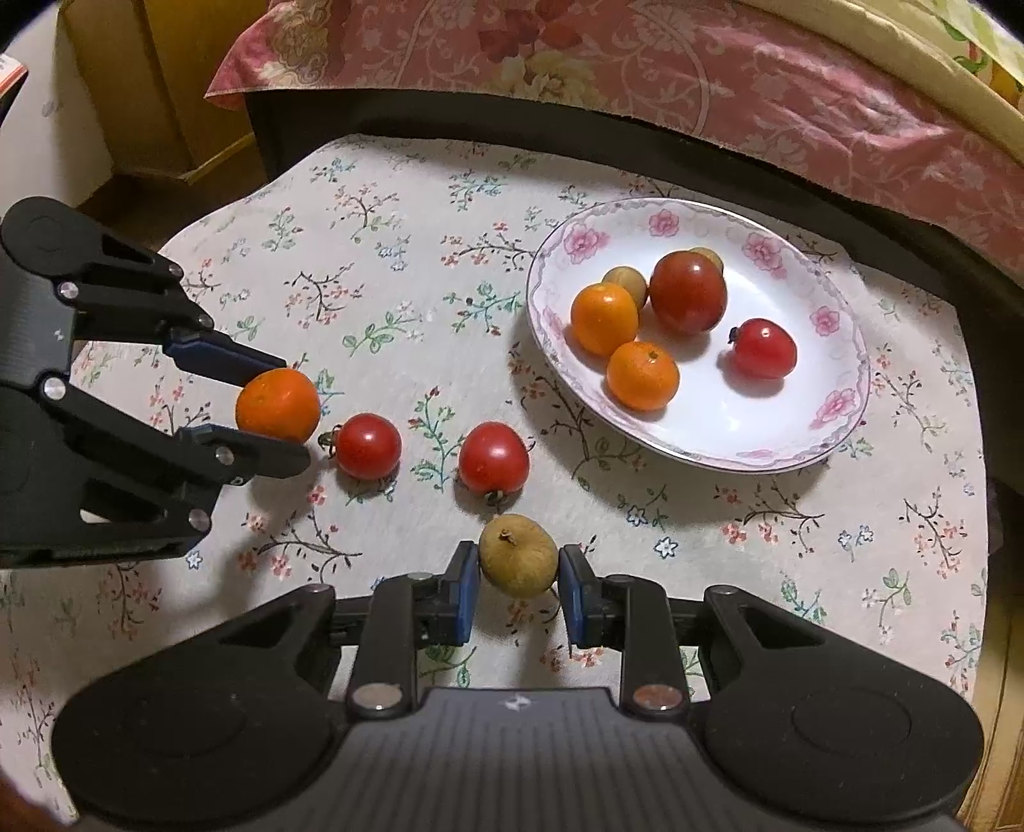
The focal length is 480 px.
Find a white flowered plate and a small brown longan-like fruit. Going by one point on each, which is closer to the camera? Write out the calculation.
White flowered plate: at (832, 410), depth ≈ 19.2 cm
Small brown longan-like fruit: at (519, 555), depth ≈ 13.3 cm
Comparison: 13.3 < 19.2
Closer to the camera: small brown longan-like fruit
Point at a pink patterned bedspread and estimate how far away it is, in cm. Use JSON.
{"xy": [704, 77], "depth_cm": 22.8}
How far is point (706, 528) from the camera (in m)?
0.190
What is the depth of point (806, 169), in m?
0.235
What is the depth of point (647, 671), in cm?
6.3
